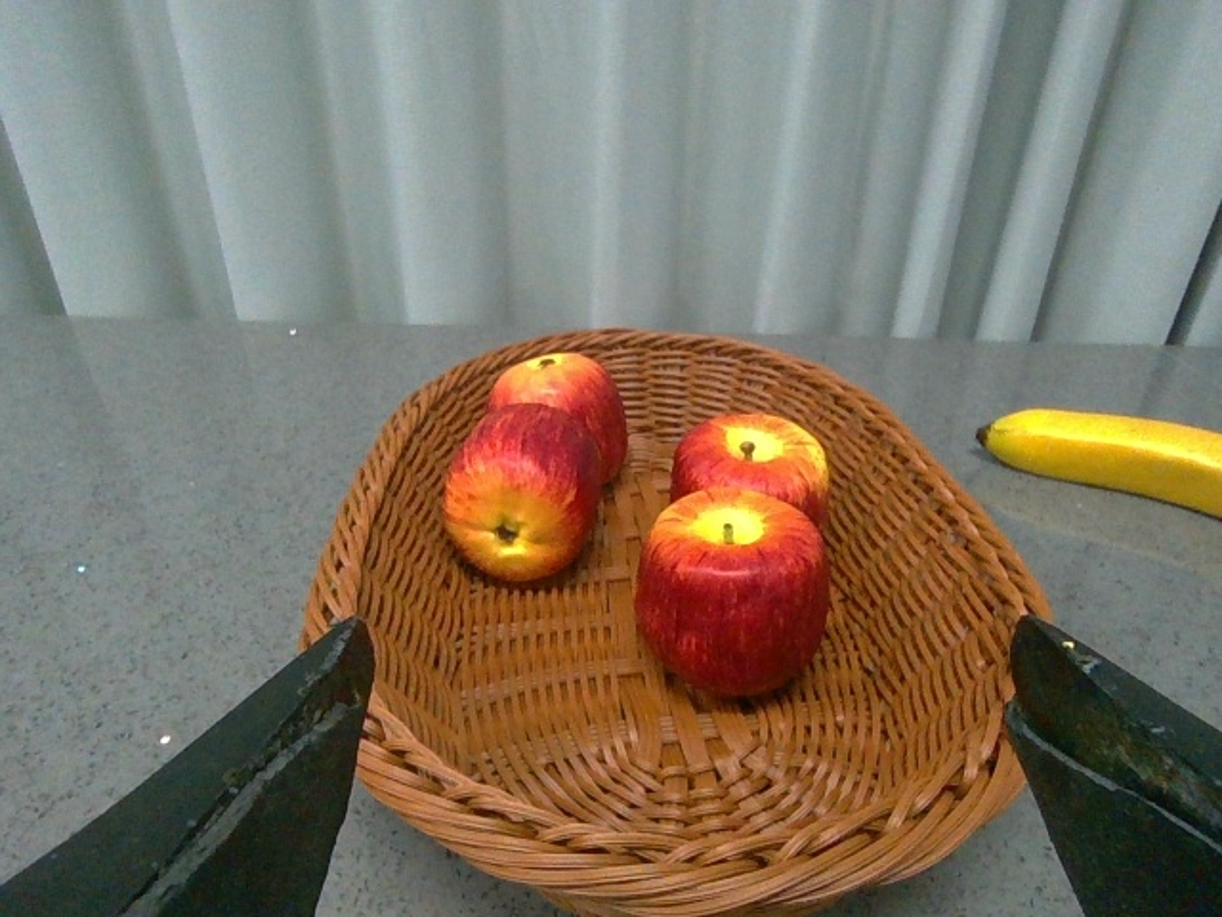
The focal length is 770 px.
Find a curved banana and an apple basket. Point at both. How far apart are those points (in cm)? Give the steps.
Curved banana: at (1159, 459), depth ~ 41.3 cm
Apple basket: at (531, 740), depth ~ 25.4 cm
Difference in the image plane ~ 34.1 cm
Depth difference = 41.3 - 25.4 = 15.9 cm
Total distance = sqrt(difference in the image plane**2 + depth difference**2) = sqrt(34.1**2 + 15.9**2) = 37.6 cm
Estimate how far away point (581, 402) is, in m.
0.356
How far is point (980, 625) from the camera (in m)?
0.247
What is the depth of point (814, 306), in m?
0.658
